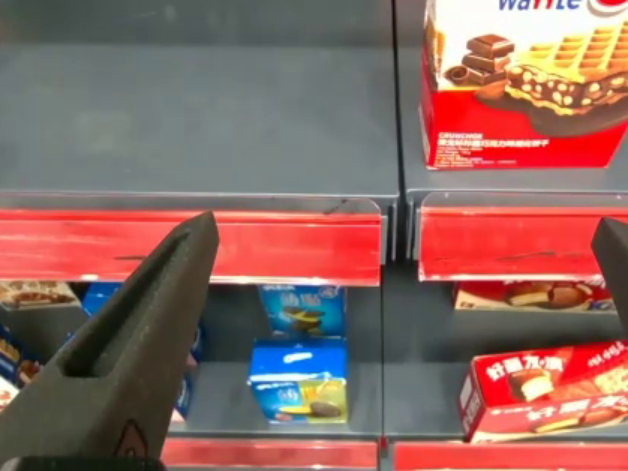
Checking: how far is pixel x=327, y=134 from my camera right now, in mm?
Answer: 281
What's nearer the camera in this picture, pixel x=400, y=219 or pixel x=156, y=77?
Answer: pixel x=400, y=219
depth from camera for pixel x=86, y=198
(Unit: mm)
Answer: 268
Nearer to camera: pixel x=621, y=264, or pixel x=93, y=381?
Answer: pixel x=93, y=381
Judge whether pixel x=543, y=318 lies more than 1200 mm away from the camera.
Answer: no
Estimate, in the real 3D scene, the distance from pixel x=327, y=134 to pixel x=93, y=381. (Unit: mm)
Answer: 222
